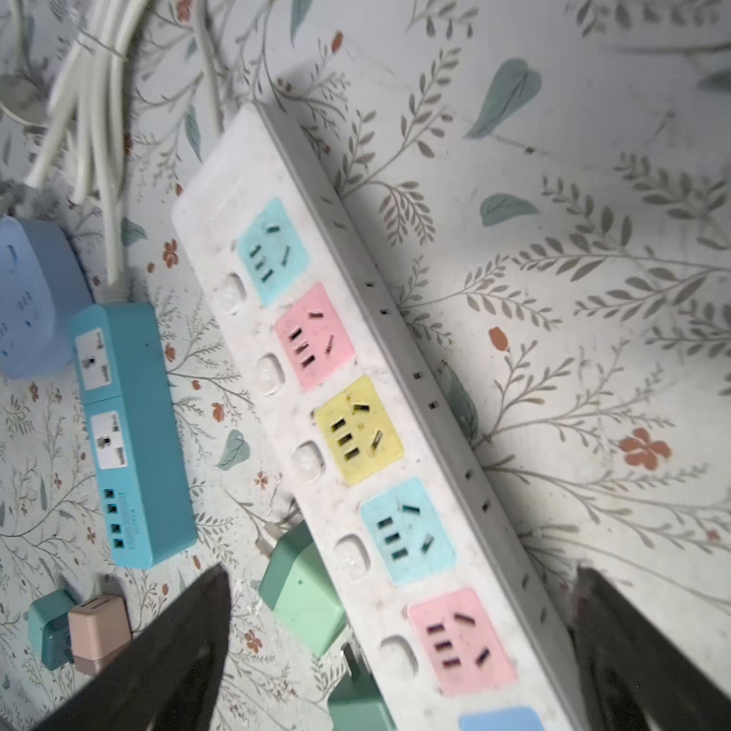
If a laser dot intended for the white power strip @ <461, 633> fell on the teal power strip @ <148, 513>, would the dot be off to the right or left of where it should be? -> left
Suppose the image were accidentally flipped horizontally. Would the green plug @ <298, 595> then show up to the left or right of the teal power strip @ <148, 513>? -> left
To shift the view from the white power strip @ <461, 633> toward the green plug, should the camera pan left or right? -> left
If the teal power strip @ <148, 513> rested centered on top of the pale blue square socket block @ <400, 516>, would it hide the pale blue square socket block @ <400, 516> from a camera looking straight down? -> yes
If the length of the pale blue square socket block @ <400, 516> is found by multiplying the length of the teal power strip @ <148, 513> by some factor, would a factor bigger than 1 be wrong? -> yes
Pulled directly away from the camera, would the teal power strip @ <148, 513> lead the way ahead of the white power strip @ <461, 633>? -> yes
